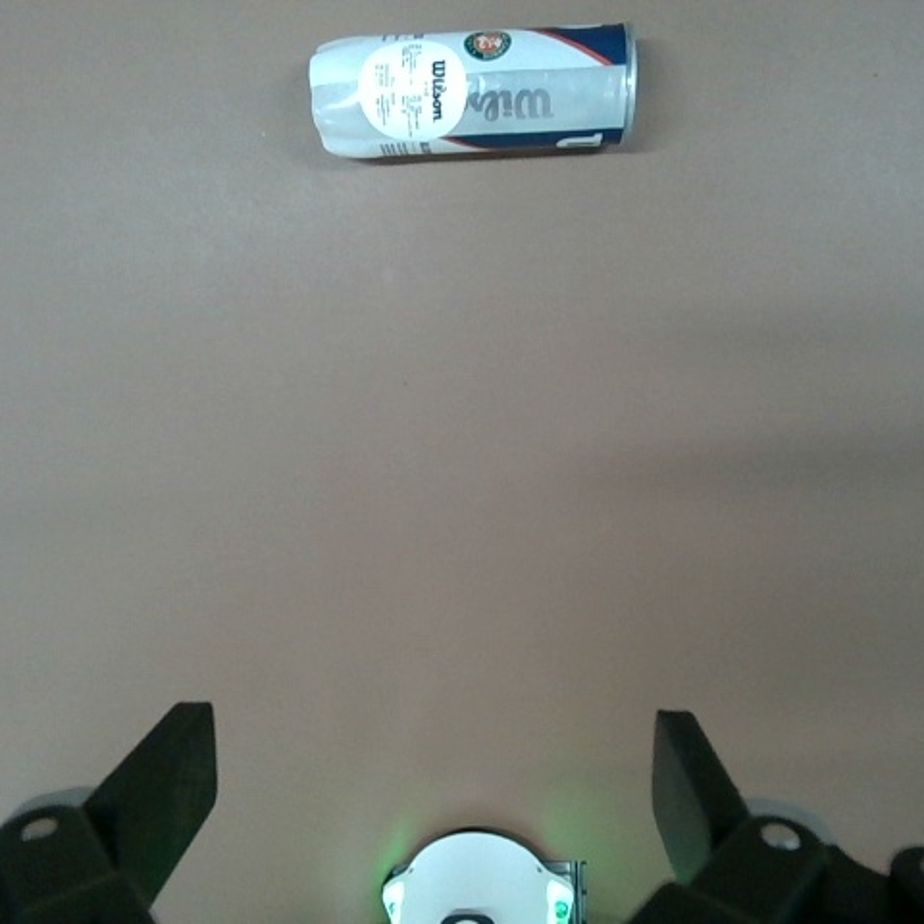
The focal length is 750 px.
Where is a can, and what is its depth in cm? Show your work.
Pixel: (491, 91)
Edges: (313, 100), (636, 84)
Span in the image = √((636 - 313)² + (100 - 84)²) = 323 px
True span ≈ 20.9 cm
Distance from the camera = focal length × true span / span in the image = 750 × 20.9 / 323 = 48.5 cm
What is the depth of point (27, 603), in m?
0.682
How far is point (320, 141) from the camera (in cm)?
55.7
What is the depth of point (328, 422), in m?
0.617
